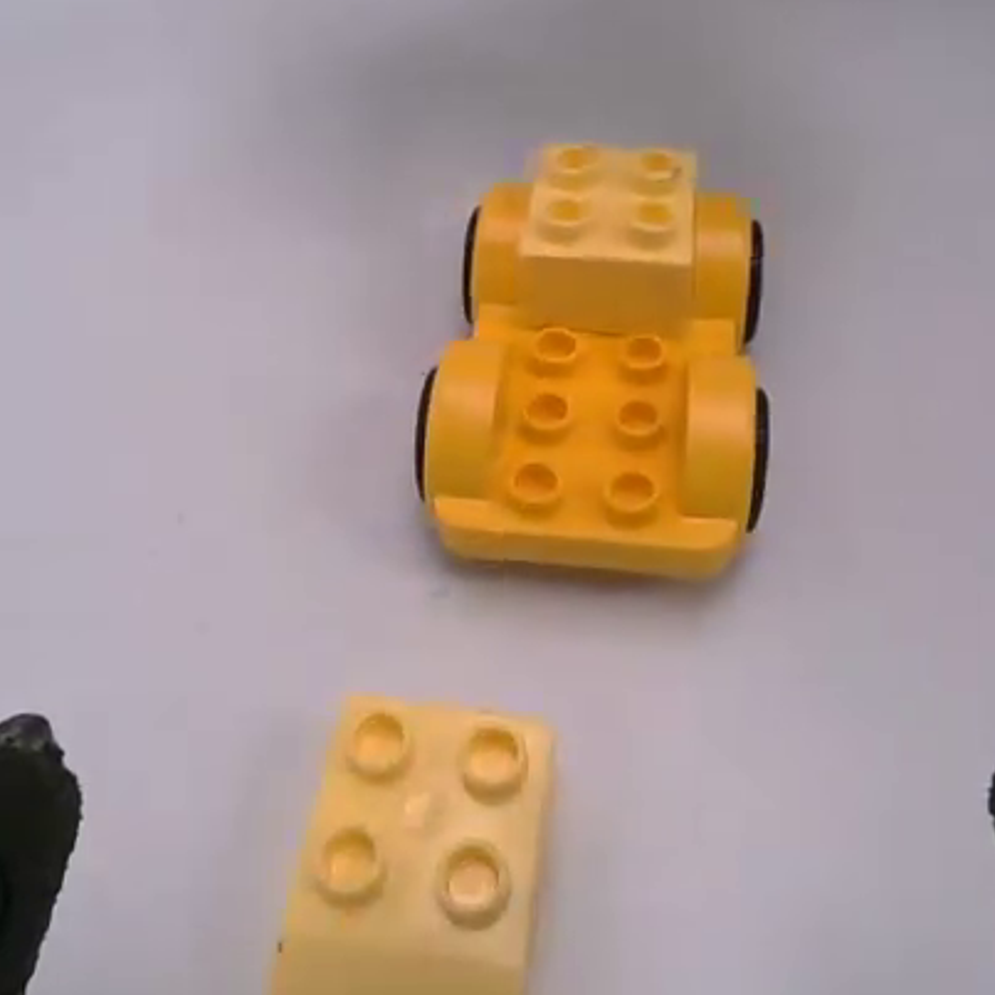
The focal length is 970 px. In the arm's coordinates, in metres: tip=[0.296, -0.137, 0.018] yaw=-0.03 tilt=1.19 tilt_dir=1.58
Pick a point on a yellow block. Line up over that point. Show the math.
Yellow block: at (413, 895)
Where the gripper would land: (573, 937)
Offset right in the picture ≈ -0.019 m
Offset up in the picture ≈ 0.000 m
Picture right, in the arm's axes = (cos(yaw), sin(yaw)) = (cos(-0.03), sin(-0.03)) = (1.000, -0.030)
Picture up, in the arm's axes = (-sin(yaw), cos(yaw)) = (0.030, 1.000)
Move = offset right × picture right + offset up × picture up = -0.019 × (1.000, -0.030) + 0.000 × (0.030, 1.000) = (-0.019, 0.001) m
New position = tip + move = (0.296, -0.137) + (-0.019, 0.001) = (0.277, -0.136) m
Length of the move = √((-0.019)² + 0.001²) = 0.019 m
Lined up to begin with (within 0.02 m)? 0.019 < 0.02, so yes
